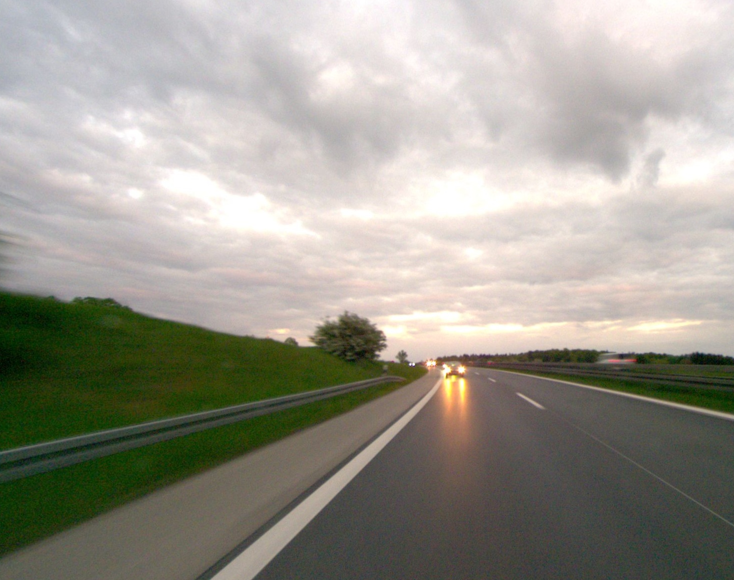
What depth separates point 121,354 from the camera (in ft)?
52.4

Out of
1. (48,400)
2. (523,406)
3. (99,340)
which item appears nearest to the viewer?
(48,400)

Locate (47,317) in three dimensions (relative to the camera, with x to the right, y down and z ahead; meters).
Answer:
(-8.70, 0.99, 15.53)

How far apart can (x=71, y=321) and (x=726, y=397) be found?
20.9m

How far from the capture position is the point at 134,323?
67.1 ft

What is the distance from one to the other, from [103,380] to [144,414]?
1949mm

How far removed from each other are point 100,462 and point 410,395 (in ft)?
53.3

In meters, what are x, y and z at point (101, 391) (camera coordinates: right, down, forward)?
(-6.09, 2.55, 12.43)

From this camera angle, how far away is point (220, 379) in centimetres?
1784

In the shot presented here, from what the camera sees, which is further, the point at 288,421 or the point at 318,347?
the point at 318,347

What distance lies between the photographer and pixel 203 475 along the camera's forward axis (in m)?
7.14

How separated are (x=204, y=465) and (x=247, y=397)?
26.3 ft

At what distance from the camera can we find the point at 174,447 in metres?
7.15

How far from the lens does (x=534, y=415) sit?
11800 mm

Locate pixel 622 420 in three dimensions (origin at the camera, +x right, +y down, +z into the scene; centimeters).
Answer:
(628, 313, 980)

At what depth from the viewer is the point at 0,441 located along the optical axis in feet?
28.5

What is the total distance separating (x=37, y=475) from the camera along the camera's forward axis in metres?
5.26

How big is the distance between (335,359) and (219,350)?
14309 mm

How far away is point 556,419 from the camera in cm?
1063

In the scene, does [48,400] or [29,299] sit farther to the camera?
[29,299]

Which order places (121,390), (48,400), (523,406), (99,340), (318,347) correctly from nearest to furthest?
1. (48,400)
2. (121,390)
3. (523,406)
4. (99,340)
5. (318,347)

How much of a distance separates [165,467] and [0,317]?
9.03 meters

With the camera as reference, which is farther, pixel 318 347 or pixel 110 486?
pixel 318 347
